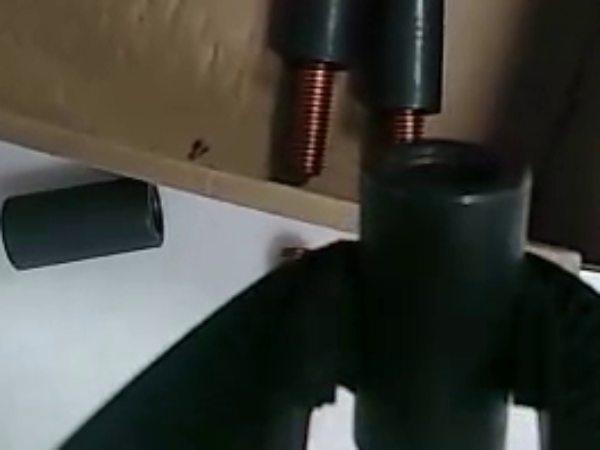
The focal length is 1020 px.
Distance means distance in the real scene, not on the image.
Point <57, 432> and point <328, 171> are 3.5 in apart.
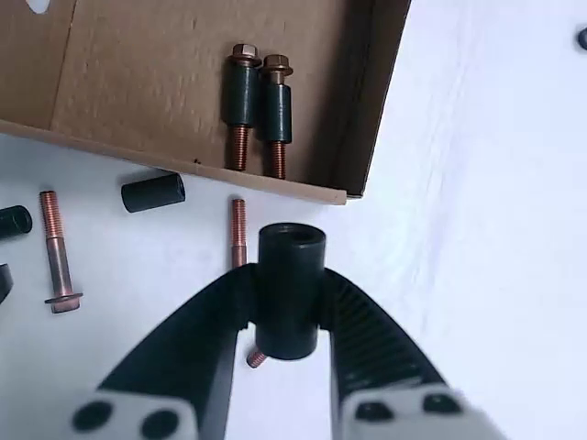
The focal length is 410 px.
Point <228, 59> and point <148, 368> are 8.4 in apart.
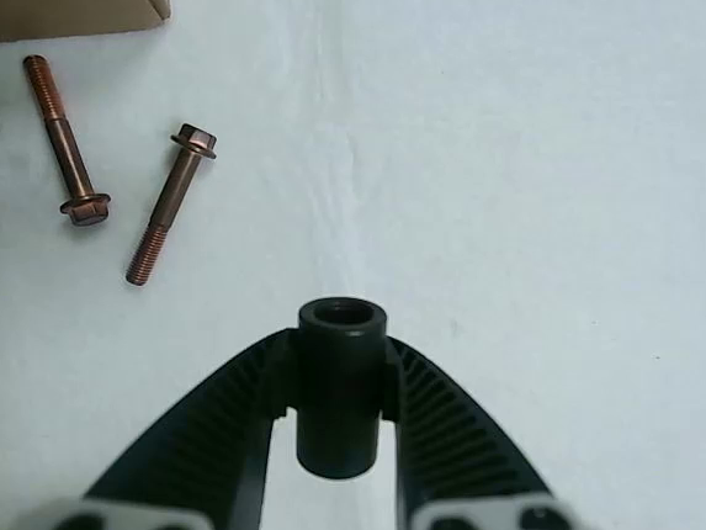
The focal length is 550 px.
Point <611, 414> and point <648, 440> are 0.9 in apart.
